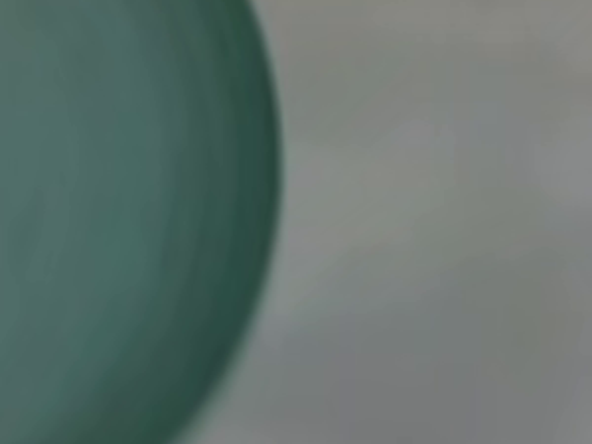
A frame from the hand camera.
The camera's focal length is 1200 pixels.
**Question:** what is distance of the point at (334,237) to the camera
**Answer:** 33.6 centimeters or so.

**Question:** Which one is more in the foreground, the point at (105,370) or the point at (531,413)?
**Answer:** The closer one is the point at (105,370).

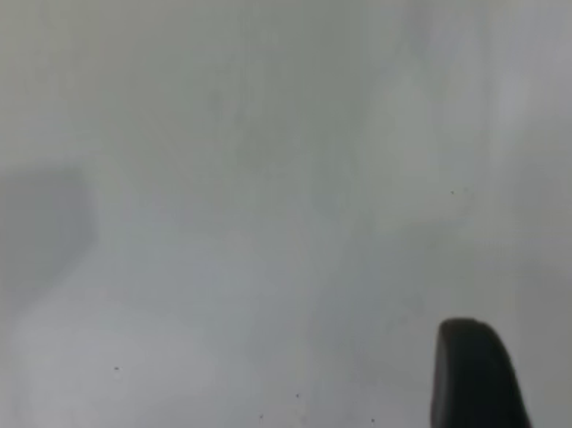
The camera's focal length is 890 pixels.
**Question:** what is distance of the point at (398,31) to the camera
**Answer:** 28.8 centimeters or so.

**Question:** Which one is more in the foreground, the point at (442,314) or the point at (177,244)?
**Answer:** The closer one is the point at (177,244).

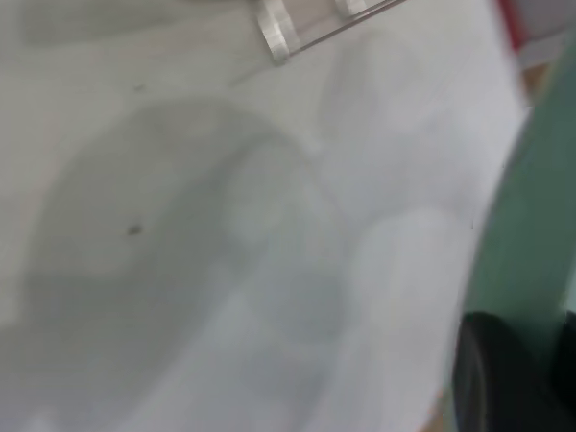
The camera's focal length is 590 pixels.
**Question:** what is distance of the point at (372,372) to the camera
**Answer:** 39.6 centimeters or so.

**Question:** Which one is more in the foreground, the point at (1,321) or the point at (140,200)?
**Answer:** The closer one is the point at (1,321).

